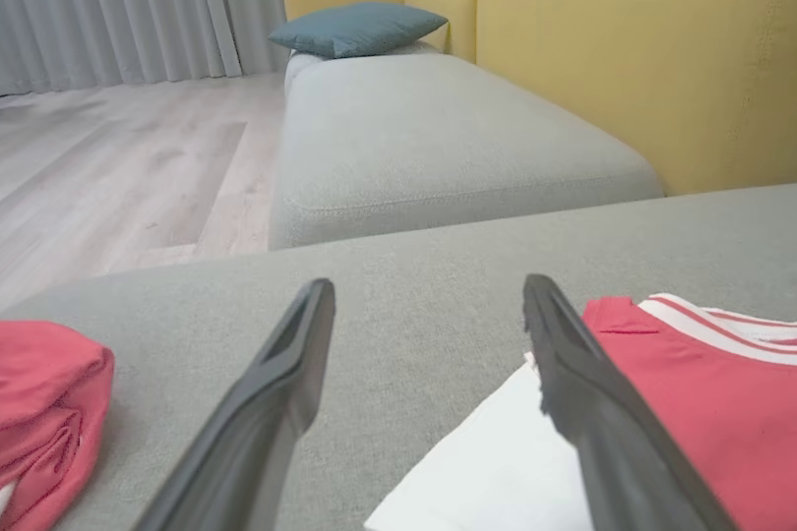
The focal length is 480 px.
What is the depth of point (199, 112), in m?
2.511
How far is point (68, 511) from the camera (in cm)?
21.7
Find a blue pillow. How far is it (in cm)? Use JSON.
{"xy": [358, 27], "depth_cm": 159.3}
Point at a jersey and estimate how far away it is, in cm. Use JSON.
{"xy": [779, 425], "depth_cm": 19.2}
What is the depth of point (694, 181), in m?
0.694
